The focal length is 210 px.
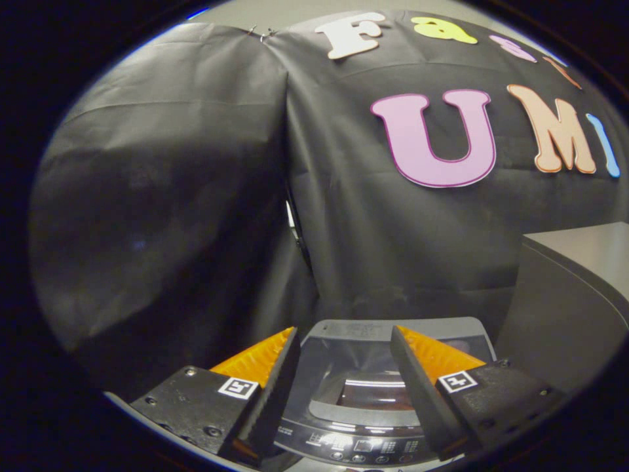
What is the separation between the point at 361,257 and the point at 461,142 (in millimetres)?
309

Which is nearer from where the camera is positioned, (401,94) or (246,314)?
(401,94)

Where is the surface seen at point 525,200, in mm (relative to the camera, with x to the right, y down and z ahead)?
(359, -80, 230)

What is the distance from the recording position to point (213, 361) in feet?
0.977

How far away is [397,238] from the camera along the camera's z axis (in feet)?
1.203

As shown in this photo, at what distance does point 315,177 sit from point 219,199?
180 millimetres

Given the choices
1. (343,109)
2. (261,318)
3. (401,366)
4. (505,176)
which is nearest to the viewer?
(401,366)

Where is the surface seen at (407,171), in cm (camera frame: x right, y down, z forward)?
(15.6, -13.0, 32.8)

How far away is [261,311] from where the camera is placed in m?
0.406

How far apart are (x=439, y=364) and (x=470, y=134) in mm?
389

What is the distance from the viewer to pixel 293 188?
423 mm

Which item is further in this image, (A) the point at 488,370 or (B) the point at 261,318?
(B) the point at 261,318

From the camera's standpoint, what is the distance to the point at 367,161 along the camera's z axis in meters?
0.357

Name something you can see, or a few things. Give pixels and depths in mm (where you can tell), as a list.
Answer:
- washing machine (354,400): 234 mm
- grey cabinet (567,295)

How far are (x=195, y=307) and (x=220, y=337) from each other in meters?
0.088

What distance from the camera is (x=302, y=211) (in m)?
0.421

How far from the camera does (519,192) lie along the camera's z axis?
0.235 meters

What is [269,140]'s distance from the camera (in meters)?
0.380
